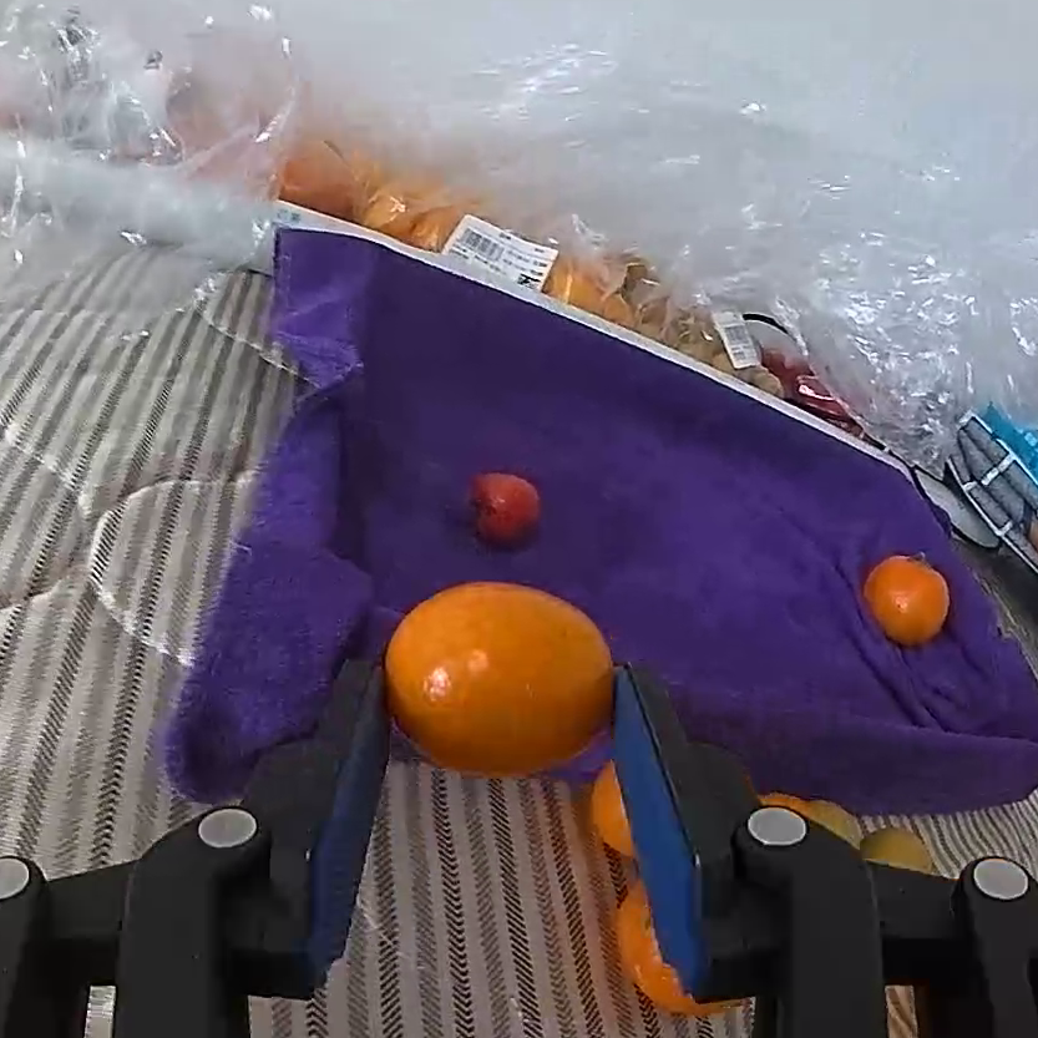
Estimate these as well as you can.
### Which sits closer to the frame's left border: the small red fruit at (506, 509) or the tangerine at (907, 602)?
The small red fruit

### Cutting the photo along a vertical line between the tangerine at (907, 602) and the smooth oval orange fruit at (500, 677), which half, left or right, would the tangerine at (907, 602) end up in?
Right

